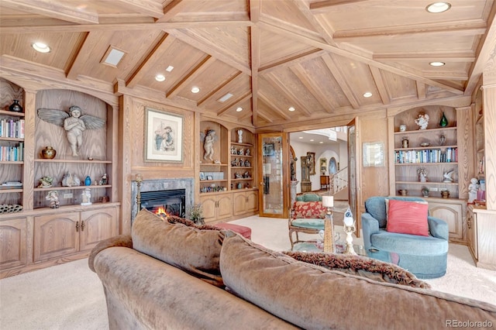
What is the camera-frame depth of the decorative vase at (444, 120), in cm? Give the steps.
Edge pixels: (444, 112), (440, 127)
Physical size parallel to the image plane ~ 28.0 cm
Size in the image = sqrt((444 - 440)**2 + (127 - 112)**2) = 16 px
Focal length ~ 240 px
Distance = focal length * physical size / size in the image = 240 * 28.0 / 16 = 420.0 cm
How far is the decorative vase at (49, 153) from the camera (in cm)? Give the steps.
Edge pixels: (41, 152), (56, 152)
Physical size parallel to the image plane ~ 22.6 cm
Size in the image = 56 - 41 = 15 px
Distance = focal length * physical size / size in the image = 240 * 22.6 / 15 = 361.6 cm
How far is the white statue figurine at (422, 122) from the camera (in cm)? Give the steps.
Edge pixels: (422, 113), (422, 129)
Physical size parallel to the image plane ~ 31.5 cm
Size in the image = 129 - 113 = 16 px
Distance = focal length * physical size / size in the image = 240 * 31.5 / 16 = 472.5 cm
